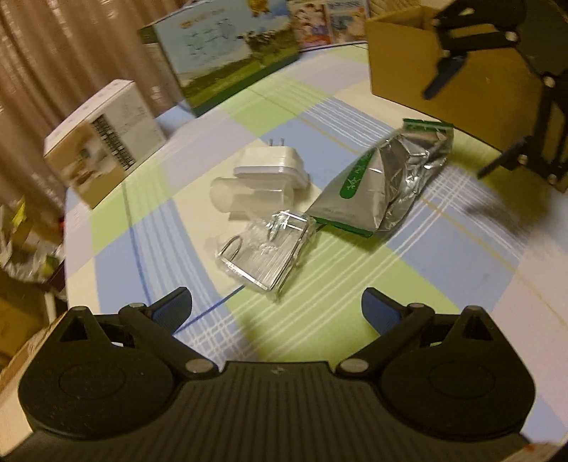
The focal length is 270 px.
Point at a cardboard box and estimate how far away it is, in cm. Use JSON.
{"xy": [101, 143], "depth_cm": 32.9}
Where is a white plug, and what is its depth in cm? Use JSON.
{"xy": [267, 162], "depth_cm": 23.5}
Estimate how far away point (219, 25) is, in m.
0.354
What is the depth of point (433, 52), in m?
0.228
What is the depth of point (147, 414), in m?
0.040
